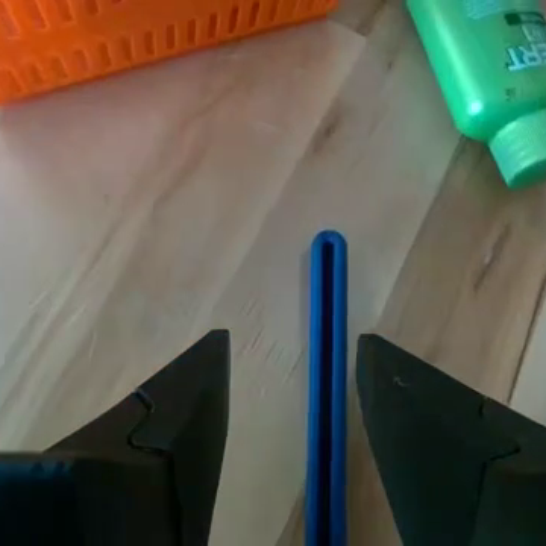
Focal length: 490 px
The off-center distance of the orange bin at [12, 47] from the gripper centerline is 0.072 m to the left.
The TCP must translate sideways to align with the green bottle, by 0.063 m to the right.
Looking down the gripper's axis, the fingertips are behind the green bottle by 0.062 m.
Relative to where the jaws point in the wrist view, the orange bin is 0.068 m up.
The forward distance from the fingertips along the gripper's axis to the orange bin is 0.043 m.
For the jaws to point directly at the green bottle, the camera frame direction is up.
